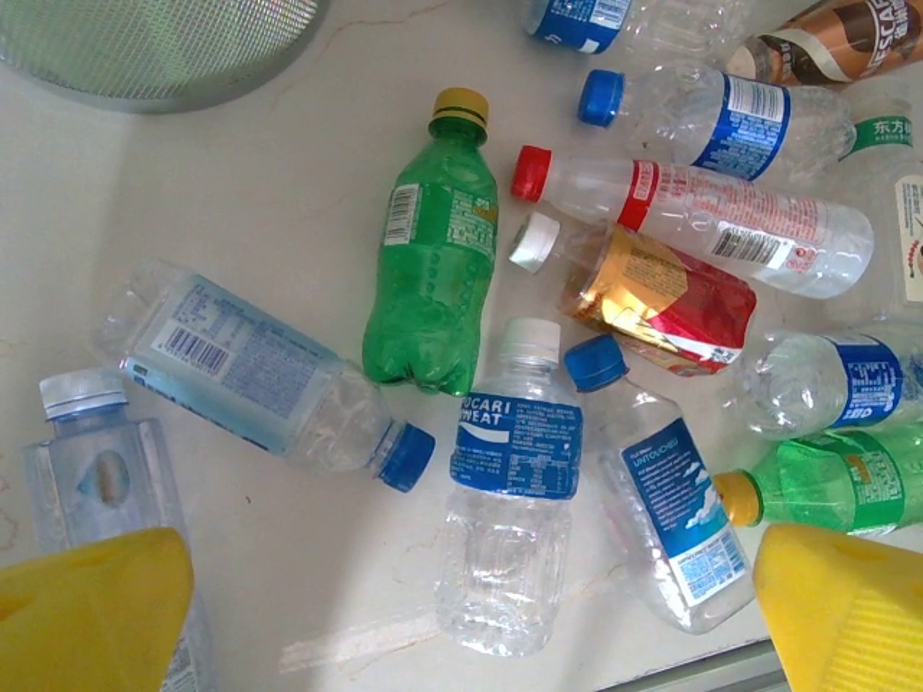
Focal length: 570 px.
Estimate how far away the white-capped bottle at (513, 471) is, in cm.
27.1
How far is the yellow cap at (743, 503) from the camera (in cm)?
30.1
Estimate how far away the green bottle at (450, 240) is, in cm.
28.2
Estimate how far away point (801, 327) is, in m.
0.376
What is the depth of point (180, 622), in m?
0.093
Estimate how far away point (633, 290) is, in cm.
29.1
